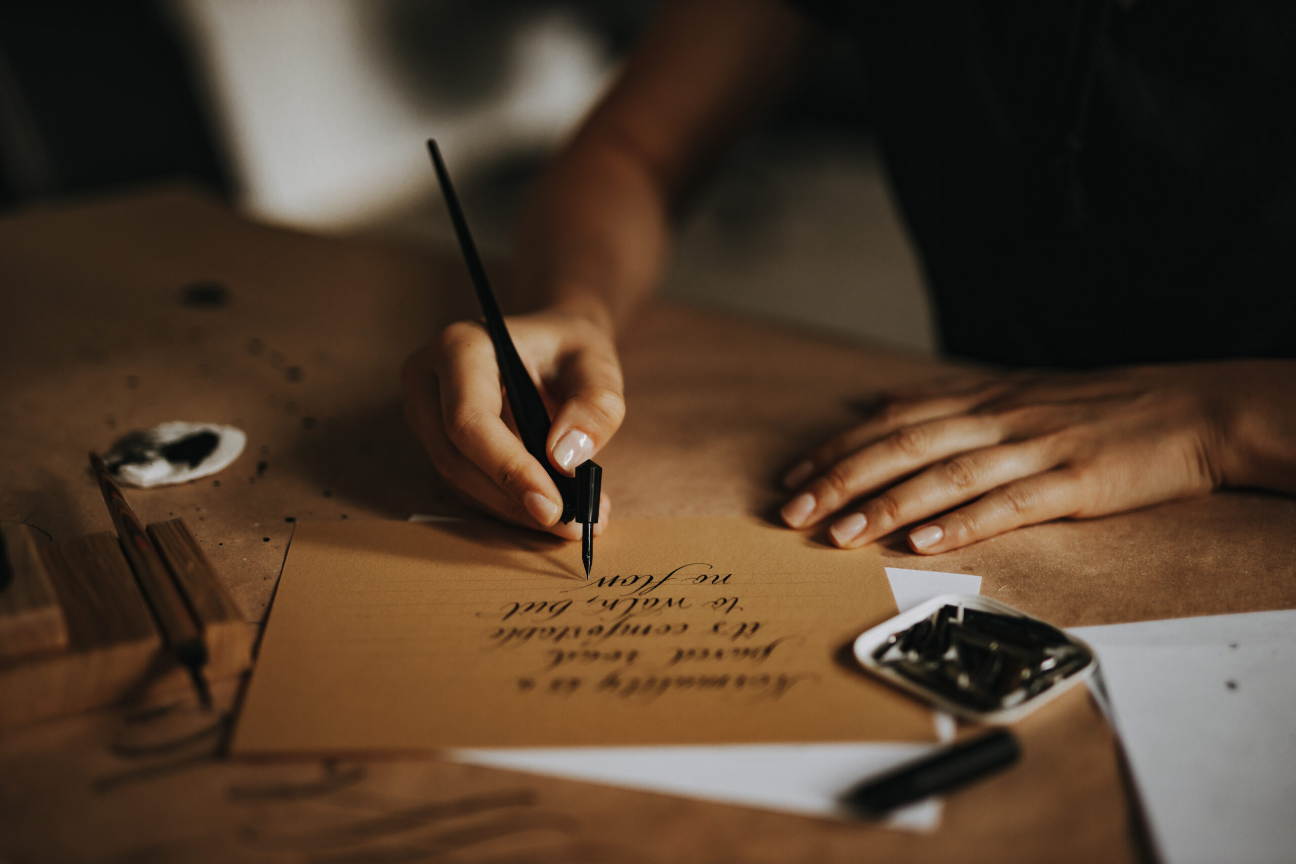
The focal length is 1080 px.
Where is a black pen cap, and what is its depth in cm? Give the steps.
Position in the image: (935, 774)
Edge pixels: (846, 806), (1016, 742)
Apparent size = √((1016 - 846)² + (806 - 742)²) = 182 px
True size ≈ 5.0 cm
Depth = focal length × true size / apparent size = 1080 × 5.0 / 182 = 29.7 cm
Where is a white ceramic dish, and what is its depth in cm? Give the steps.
Position in the image: (941, 701)
Edge pixels: (855, 639), (1079, 683)
Apparent size = √((1079 - 855)² + (683 - 639)²) = 228 px
True size ≈ 7.3 cm
Depth = focal length × true size / apparent size = 1080 × 7.3 / 228 = 34.6 cm
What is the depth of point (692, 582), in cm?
38.7
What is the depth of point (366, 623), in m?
0.363
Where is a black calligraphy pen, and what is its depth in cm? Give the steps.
Position in the image: (521, 383)
Edge pixels: (428, 139), (587, 578)
Apparent size = √((587 - 428)² + (578 - 139)²) = 467 px
True size ≈ 18.2 cm
Depth = focal length × true size / apparent size = 1080 × 18.2 / 467 = 42.1 cm
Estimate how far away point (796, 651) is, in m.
0.350
